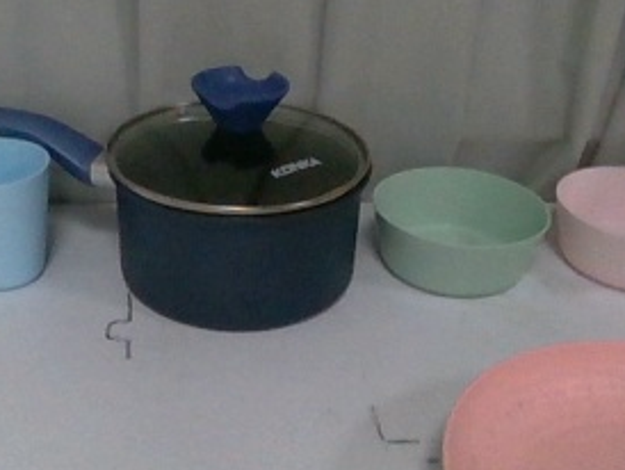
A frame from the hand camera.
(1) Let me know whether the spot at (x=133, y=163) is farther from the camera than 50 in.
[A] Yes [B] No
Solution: B
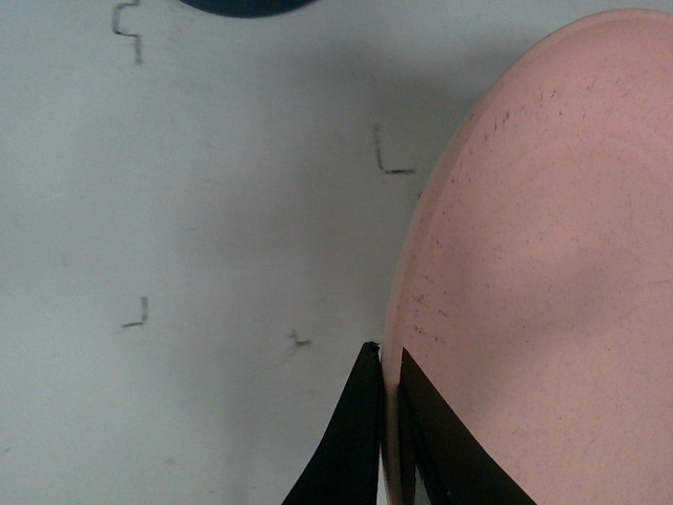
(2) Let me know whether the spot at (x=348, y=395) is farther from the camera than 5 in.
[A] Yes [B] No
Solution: B
